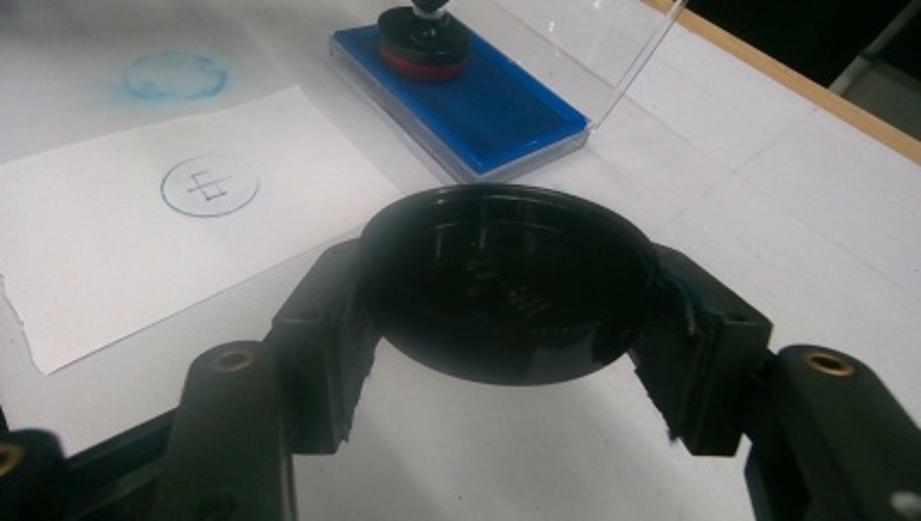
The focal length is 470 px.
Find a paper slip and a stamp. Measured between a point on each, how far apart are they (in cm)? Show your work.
Paper slip: pixel (107, 250), depth ~ 17.7 cm
Stamp: pixel (424, 42), depth ~ 25.1 cm
Offset across the image ~ 16.0 cm
Depth offset = 25.1 - 17.7 = 7.4 cm
Total distance = sqrt(offset across the image**2 + depth offset**2) = sqrt(16.0**2 + 7.4**2) = 17.6 cm
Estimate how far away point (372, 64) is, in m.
0.261
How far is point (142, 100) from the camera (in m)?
0.231
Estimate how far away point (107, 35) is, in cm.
25.6
